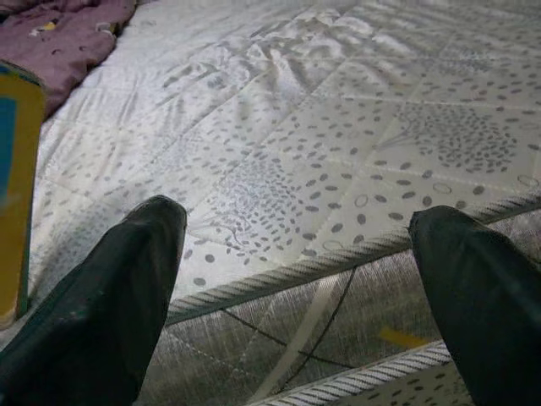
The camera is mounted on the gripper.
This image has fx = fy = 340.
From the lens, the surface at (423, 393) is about 236 mm away.
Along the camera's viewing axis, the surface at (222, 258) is 216 mm out.
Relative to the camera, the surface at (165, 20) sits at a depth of 909 mm.
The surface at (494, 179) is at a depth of 219 mm.
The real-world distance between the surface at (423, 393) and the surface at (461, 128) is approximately 195 mm.
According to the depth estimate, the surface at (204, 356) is 190 mm from the camera.
